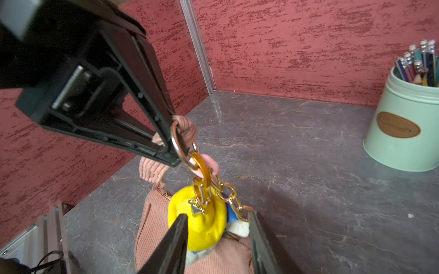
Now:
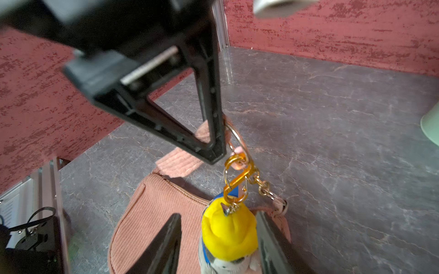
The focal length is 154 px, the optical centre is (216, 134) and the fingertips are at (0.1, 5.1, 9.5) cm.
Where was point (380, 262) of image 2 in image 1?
[341, 260]
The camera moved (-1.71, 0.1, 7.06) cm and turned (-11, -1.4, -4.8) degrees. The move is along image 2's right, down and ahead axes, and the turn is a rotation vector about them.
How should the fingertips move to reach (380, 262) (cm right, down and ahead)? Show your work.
Match in image 1: (341, 260)
Lens distortion: small
Corrected for the turn = (341, 260) rotated by (11, 1.4, 4.8) degrees = (322, 227)
Shift in x = 322 - 380 = -58 px
Pixels from centre = 322 - 216 = 106 px
Depth = (focal length · move right - pixels from centre · move ahead) / shift = (154 · (-1.71) - 106 · 7.06) / (-58) = (-263.34 - 748.36) / (-58) = -1011.7 / (-58) = 17.4 cm
Right of the camera ≈ 18.5 cm
Down from the camera ≈ 13.6 cm
Offset = (right, down, depth) - fingertips = (18.5, 13.6, 17.4) - (0.1, 5.1, 9.5) = (18.4, 8.5, 7.9) cm
If I closed now, would that point be between the fingertips? no
